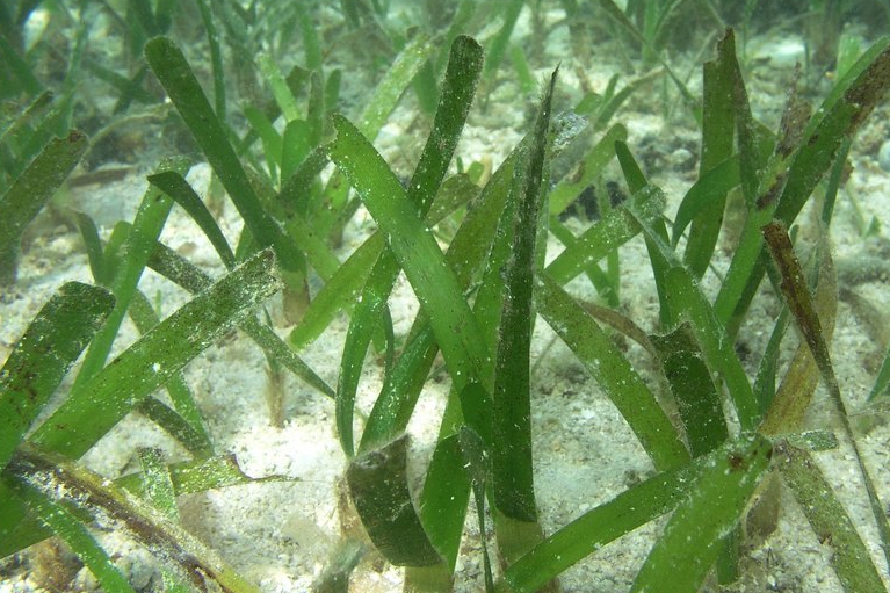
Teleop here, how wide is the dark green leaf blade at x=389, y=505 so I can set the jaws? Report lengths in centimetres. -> 1.7
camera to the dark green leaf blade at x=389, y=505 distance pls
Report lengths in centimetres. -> 22.7
